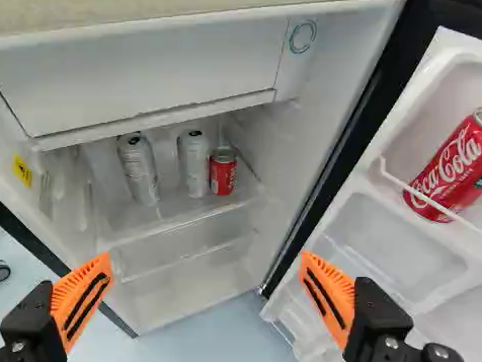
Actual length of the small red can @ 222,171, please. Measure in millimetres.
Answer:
Judging from the image, the small red can @ 222,171 is about 108 mm long.
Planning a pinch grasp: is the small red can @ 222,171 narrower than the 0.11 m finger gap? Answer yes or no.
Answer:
yes
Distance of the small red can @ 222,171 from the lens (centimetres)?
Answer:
The distance from the camera to the small red can @ 222,171 is 50.5 cm.
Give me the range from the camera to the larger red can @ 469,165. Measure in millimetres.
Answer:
The larger red can @ 469,165 appears at a camera distance of 198 mm.
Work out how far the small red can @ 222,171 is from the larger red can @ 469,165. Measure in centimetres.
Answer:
The larger red can @ 469,165 lies at a distance from the small red can @ 222,171 of about 36.3 cm.
